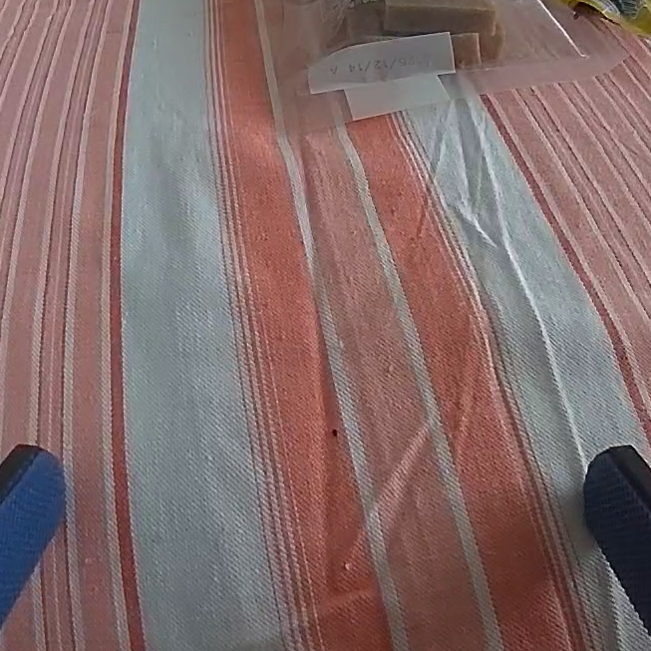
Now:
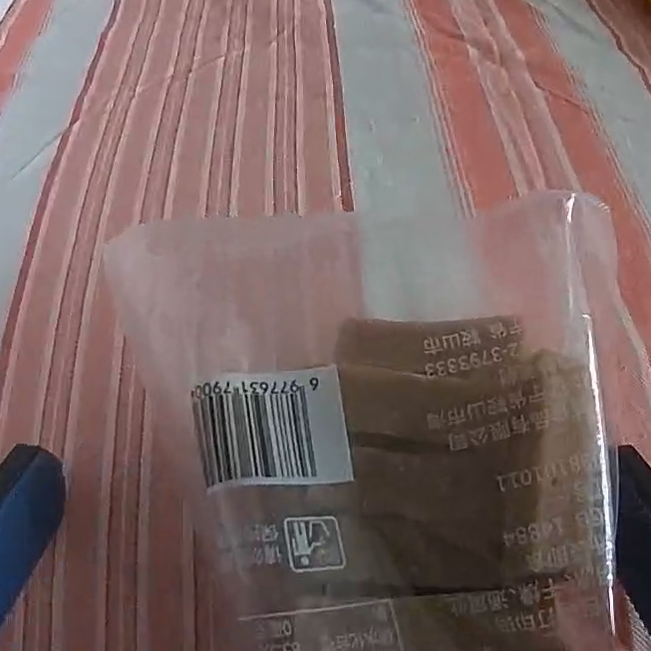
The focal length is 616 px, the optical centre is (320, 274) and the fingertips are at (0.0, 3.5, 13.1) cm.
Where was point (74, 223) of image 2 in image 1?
out of view
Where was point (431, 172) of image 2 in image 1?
[193, 72]
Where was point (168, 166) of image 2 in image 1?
out of view
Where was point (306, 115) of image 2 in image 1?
[105, 44]
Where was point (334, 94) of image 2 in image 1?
[129, 27]
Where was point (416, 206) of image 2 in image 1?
[176, 96]
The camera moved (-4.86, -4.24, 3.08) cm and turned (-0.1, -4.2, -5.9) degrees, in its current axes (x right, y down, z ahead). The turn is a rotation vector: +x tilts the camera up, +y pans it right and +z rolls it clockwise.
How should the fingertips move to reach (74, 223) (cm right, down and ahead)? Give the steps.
Same point in image 1: out of view, so can't triangulate
Estimated depth: about 14.7 cm
Right of the camera: about -6.2 cm
Down from the camera: about -1.3 cm
Offset = (right, down, depth) - fingertips = (-6.2, -1.3, 14.7) - (0.0, 3.5, 13.1) = (-6.2, -4.8, 1.6) cm
Would closing now pinch that exact spot? no
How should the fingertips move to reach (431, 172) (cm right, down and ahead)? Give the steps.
Same point in image 1: (193, 72)
Lens distortion: small
With the camera's turn undone = (193, 72) rotated by (0.1, 4.2, 5.9) degrees = (260, 63)
Parallax in x = 260 - 431 = -171 px
Pixels from centre = 260 - 320 = -60 px
Depth = (focal length * move right - pixels from centre * move ahead) / parallax = (616 * (-4.86) - (-60) * 3.08) / (-171) = (-2993.76 - (-184.8)) / (-171) = -2808.96 / (-171) = 16.4 cm
Right of the camera = (x - centre x) * depth / focal length = (431 - 320) * 16.4 / 616 = 3.0 cm
Down from the camera = (y - centre y) * depth / focal length = (172 - 274) * 16.4 / 616 = -2.7 cm
Offset = (right, down, depth) - fingertips = (3.0, -2.7, 16.4) - (0.0, 3.5, 13.1) = (3.0, -6.2, 3.3) cm
Would closing now pinch that exact spot? no
